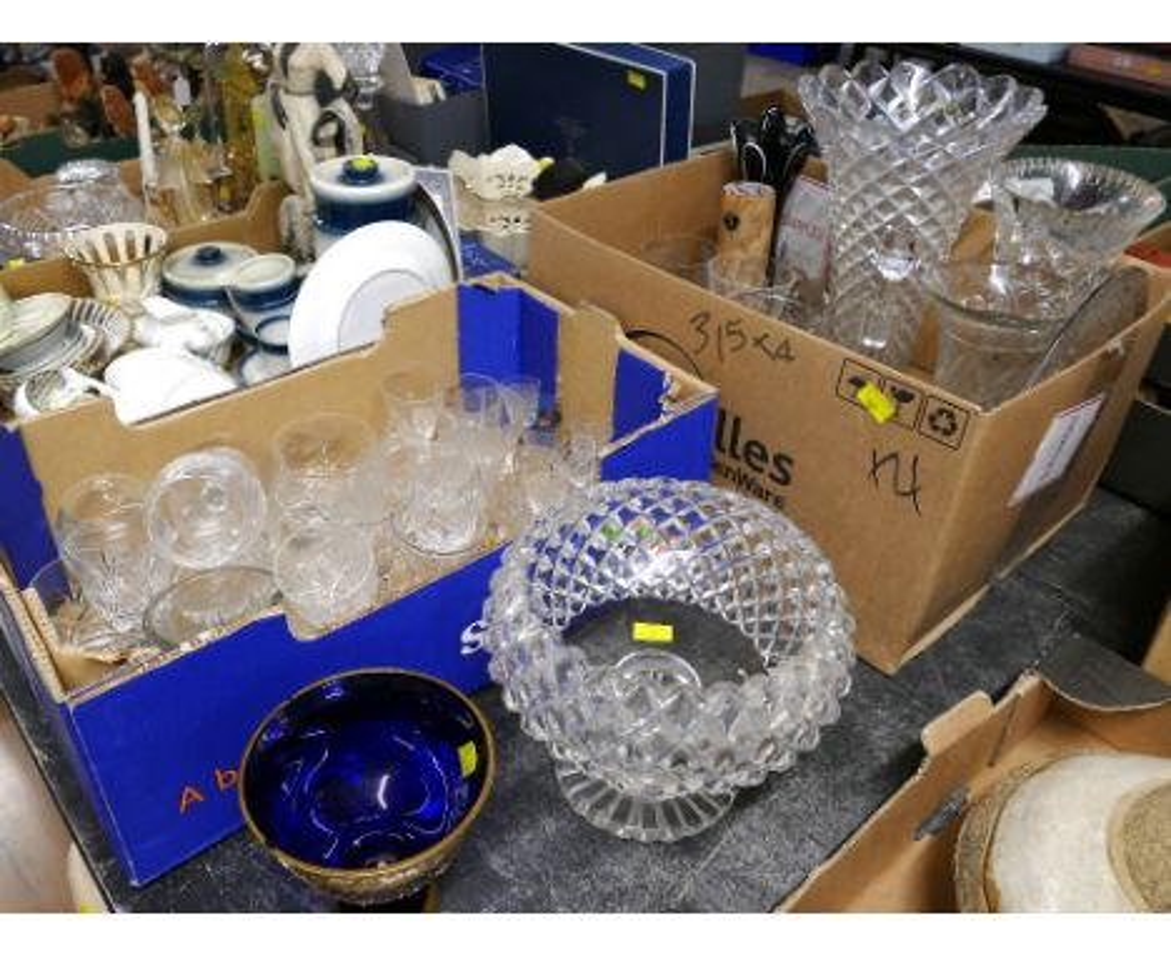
What's the camera's distance to the surface at (659, 83), in cm? Tell me briefly.
Answer:
That's 148.0 cm.
Along the viewing direction, how far away is the fluted crystal vase seen at (679, 676), in cm? Tell me briefly.
Answer:
Roughly 105.5 cm from the viewpoint.
what is distance of the white plate seen at (361, 289) to the camera
Give it in cm. Tell me briefly.
Answer:
Around 126.3 cm.
